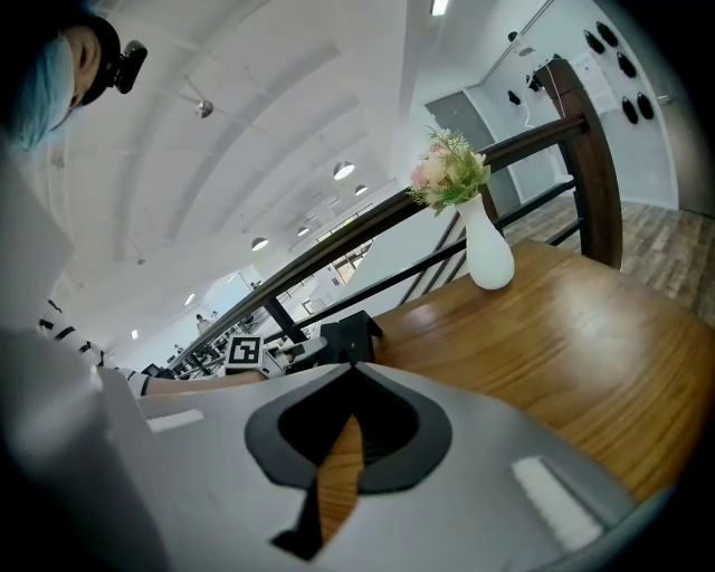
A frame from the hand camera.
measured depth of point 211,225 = 3.98 m
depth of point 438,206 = 0.30 m
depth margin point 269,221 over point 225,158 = 2.84 m
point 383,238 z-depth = 2.01 m
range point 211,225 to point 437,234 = 5.70 m
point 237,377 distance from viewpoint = 0.23 m
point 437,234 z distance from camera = 1.84 m
